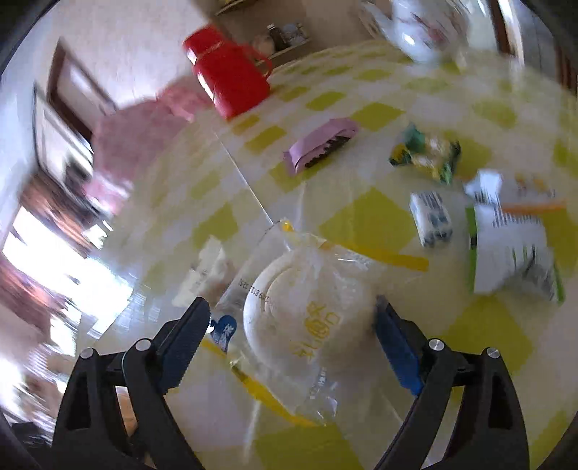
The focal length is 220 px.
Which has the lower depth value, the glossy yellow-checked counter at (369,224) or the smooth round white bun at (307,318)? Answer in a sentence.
Of the glossy yellow-checked counter at (369,224) and the smooth round white bun at (307,318), the one in front from the camera's view is the smooth round white bun.

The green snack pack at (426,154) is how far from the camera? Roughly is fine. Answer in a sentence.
Looking through the camera, the green snack pack at (426,154) is about 140 mm away.

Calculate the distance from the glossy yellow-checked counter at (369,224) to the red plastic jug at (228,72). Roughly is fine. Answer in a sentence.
distance from the glossy yellow-checked counter at (369,224) to the red plastic jug at (228,72) is roughly 448 mm

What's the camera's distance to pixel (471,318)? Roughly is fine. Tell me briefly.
The depth of pixel (471,318) is 88 mm.

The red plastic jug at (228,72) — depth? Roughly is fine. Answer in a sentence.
The red plastic jug at (228,72) appears at a camera distance of 363 mm.

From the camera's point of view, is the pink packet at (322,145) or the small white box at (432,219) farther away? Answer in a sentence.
As for the small white box at (432,219) and the pink packet at (322,145), the farther away is the pink packet.

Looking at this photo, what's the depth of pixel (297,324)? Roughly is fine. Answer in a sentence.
In this image, the depth of pixel (297,324) is roughly 92 mm.

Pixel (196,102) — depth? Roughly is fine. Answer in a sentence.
From the viewpoint of this photo, pixel (196,102) is 984 mm away.

